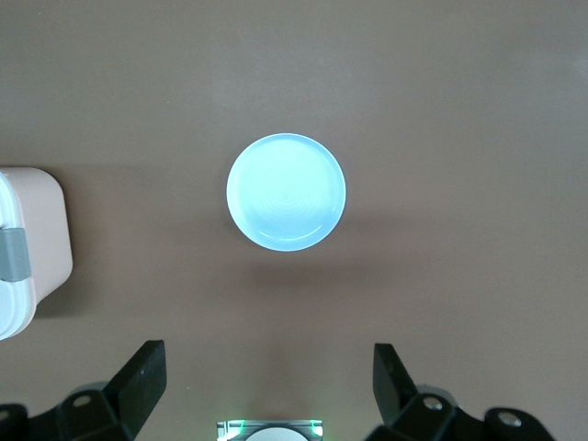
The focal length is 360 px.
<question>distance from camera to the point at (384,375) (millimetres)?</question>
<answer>About 129 millimetres.</answer>
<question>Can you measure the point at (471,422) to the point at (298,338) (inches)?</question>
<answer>The distance is about 21.4 inches.</answer>
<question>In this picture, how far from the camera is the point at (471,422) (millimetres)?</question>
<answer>It's roughly 104 millimetres from the lens.</answer>
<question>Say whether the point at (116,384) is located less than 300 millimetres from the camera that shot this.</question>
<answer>Yes</answer>
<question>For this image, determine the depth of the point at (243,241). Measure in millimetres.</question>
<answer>It's 587 millimetres away.</answer>
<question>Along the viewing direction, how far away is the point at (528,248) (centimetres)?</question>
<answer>It's roughly 59.8 centimetres from the lens.</answer>
